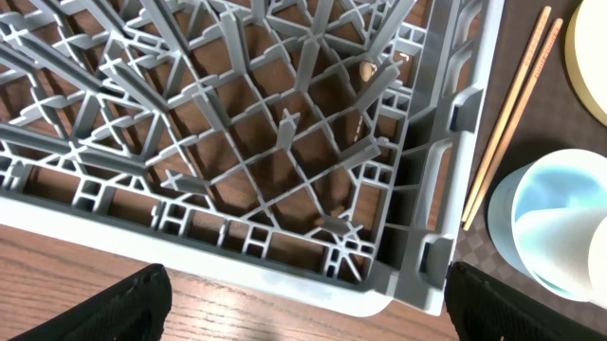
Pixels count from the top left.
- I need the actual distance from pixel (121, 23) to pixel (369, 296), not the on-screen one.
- ~29.5 centimeters.
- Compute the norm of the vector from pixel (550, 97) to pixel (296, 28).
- ~26.0 centimeters.
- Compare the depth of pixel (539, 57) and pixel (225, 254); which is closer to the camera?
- Pixel (225, 254).
